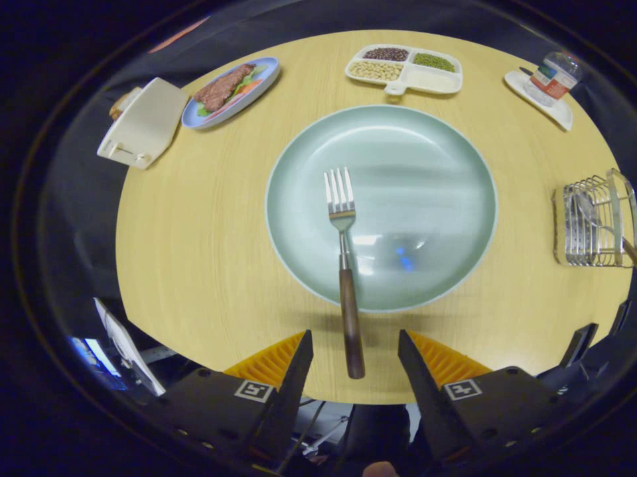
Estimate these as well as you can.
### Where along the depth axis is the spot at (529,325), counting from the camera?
4.7 inches.

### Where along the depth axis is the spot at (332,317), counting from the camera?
7.4 inches.

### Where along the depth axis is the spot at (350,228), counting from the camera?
7.3 inches.

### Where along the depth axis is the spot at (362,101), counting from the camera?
8.0 inches.

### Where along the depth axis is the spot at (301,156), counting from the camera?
7.7 inches.

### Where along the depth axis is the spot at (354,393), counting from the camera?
6.7 inches.

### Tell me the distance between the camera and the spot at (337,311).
7.4 inches.

